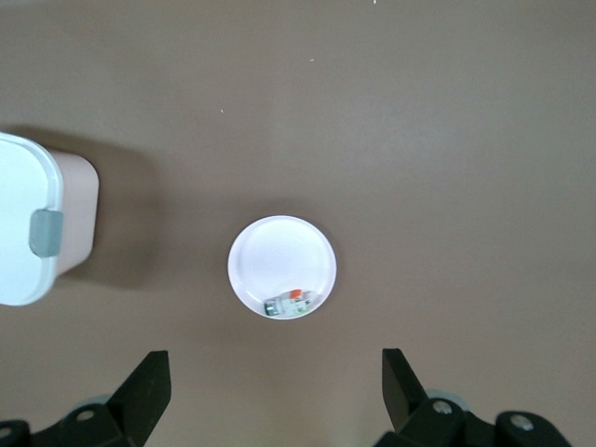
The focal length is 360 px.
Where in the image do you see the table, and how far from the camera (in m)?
(277, 392), 0.677 m

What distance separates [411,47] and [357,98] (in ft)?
0.366

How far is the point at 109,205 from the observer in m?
0.632

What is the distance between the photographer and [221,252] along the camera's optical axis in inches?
25.04

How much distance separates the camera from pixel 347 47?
565mm

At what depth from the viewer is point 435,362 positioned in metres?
0.648

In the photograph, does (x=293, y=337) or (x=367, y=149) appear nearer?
(x=367, y=149)

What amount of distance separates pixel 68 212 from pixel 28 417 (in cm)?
49.4

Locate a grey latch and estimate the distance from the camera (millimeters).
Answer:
[45, 230], 478 millimeters

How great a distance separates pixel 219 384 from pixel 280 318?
191 millimetres

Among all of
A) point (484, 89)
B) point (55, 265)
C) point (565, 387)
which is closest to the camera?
point (55, 265)

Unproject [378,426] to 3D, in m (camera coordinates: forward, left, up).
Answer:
(0.677, -0.148, -0.381)

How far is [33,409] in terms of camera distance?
2.344 ft

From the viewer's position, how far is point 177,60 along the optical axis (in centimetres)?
58.3

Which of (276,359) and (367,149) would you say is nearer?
(367,149)

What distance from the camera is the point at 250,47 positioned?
573 mm

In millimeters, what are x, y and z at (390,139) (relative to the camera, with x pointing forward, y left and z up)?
(586, -147, 140)

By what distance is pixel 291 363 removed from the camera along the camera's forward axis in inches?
26.19

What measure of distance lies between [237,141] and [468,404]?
0.632 metres
